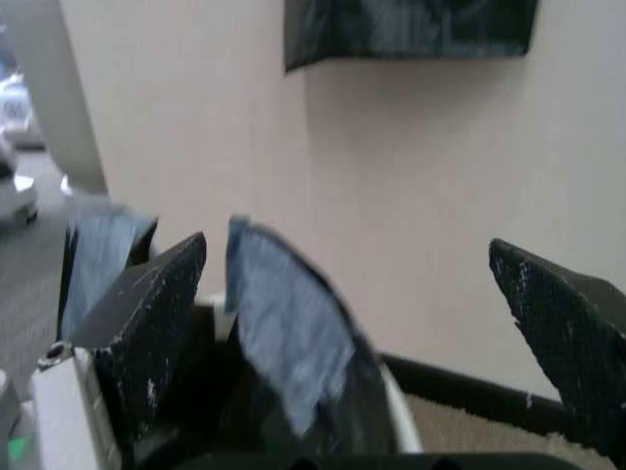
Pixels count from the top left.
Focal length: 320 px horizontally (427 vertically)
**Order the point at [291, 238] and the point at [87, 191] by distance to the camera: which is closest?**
point at [291, 238]

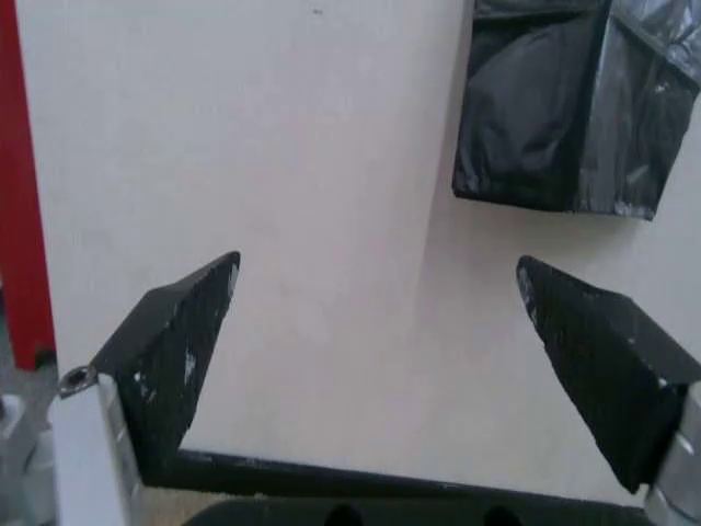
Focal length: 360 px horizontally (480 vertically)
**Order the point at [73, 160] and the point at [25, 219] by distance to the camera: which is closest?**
point at [73, 160]

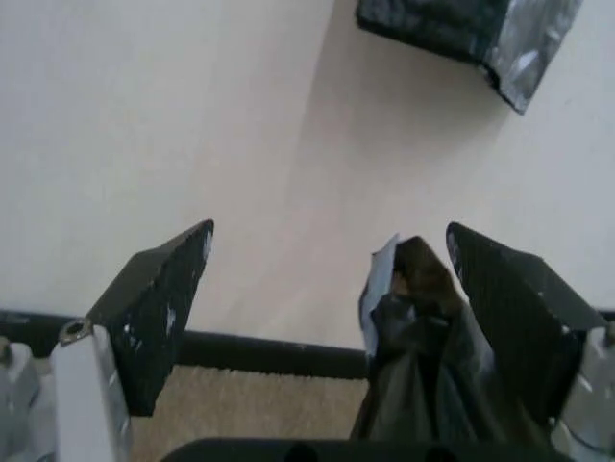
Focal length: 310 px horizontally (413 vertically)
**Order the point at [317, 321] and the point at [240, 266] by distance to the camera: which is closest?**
point at [240, 266]

